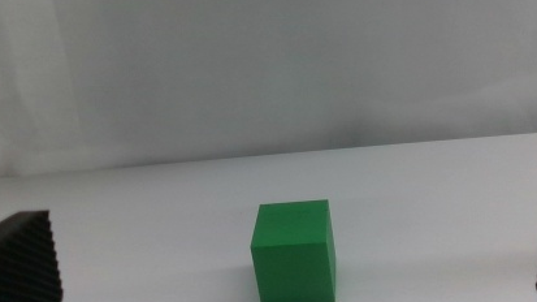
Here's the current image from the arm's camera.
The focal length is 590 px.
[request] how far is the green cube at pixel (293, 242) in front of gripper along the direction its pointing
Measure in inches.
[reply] 8.5 in
